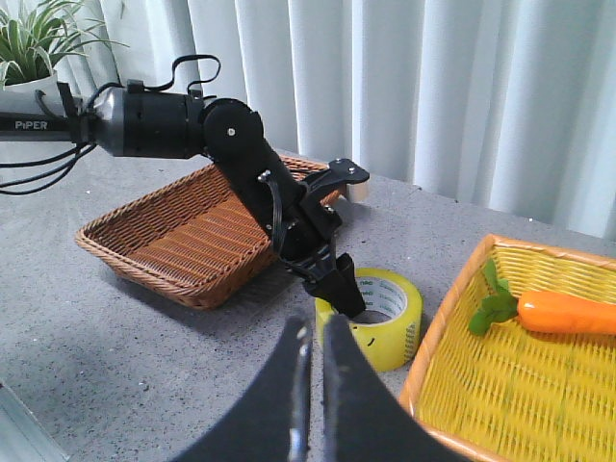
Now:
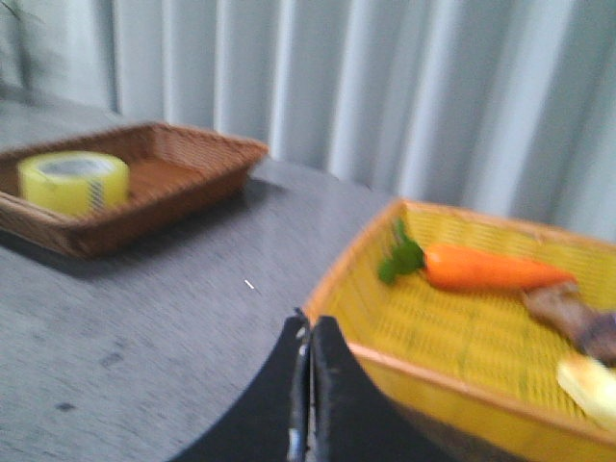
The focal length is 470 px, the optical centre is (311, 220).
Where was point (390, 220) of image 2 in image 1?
[479, 263]
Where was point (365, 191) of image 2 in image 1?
[450, 202]
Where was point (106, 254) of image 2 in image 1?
[221, 304]
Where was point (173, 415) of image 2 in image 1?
out of view
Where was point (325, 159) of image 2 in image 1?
[408, 168]
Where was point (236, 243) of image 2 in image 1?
hidden
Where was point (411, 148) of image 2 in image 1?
[498, 158]
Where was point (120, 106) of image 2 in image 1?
hidden
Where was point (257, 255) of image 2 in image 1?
hidden
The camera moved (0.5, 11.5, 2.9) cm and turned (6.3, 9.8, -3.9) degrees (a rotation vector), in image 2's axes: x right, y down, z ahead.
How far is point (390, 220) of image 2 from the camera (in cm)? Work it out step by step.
Match in image 1: (479, 263)
Lens distortion: small
Without the rotation = (479, 263) rotated by (-6.3, -9.8, 3.9) degrees = (390, 321)
Parallax in y = 321 - 220 = 101 px
Pixels from centre = 321 - 220 = 101 px
Depth = (focal length * move down - pixels from centre * move ahead) / parallax = (470 * 11.5 - 101 * 2.9) / 101 = (5405 - 292.9) / 101 = 5112.1 / 101 = 50.6 cm
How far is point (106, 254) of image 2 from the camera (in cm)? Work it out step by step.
Match in image 1: (221, 304)
Lens distortion: small
Without the rotation = (221, 304) rotated by (-6.3, -9.8, 3.9) degrees = (122, 355)
Parallax in y = 355 - 254 = 101 px
Pixels from centre = 355 - 220 = 135 px
Depth = (focal length * move down - pixels from centre * move ahead) / parallax = (470 * 11.5 - 135 * 2.9) / 101 = (5405 - 391.5) / 101 = 5013.5 / 101 = 49.6 cm
